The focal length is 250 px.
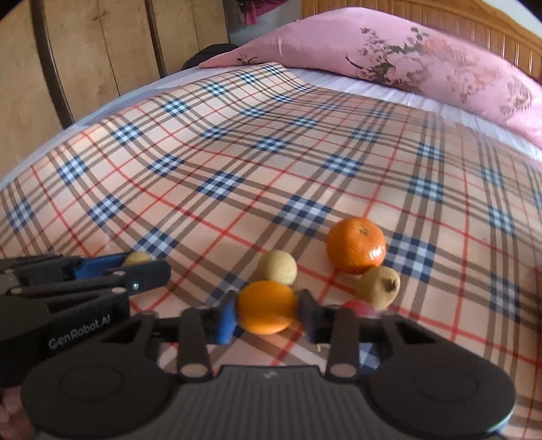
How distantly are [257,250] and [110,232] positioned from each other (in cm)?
16.0

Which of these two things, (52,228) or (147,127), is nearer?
(52,228)

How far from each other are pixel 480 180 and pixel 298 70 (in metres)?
0.646

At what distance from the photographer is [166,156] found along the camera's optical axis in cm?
31.4

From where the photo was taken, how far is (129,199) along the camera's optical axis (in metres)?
0.259

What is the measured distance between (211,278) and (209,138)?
24.2 cm

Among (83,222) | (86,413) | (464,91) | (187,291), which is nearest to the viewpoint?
(86,413)

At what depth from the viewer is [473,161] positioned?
260mm

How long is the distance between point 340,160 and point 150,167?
0.242 meters

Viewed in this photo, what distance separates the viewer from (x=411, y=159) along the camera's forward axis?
0.271 meters

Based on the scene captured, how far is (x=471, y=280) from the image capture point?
0.153 m

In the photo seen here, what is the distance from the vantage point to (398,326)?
76 mm

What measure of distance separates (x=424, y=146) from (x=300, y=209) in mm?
227

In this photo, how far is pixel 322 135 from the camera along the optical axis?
33.4cm

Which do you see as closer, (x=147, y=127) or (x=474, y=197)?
(x=474, y=197)

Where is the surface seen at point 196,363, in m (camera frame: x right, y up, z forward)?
(-0.019, -0.033, 0.058)

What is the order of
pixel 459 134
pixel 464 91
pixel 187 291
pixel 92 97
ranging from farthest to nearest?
pixel 92 97
pixel 464 91
pixel 459 134
pixel 187 291

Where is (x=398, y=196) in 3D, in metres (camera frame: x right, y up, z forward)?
(0.126, 0.041, 0.226)

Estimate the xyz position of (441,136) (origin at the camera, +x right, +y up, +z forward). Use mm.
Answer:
(265, 156, 304)

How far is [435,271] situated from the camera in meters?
0.166

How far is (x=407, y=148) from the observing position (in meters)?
0.290

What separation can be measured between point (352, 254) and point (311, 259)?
0.040 m

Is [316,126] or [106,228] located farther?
[316,126]
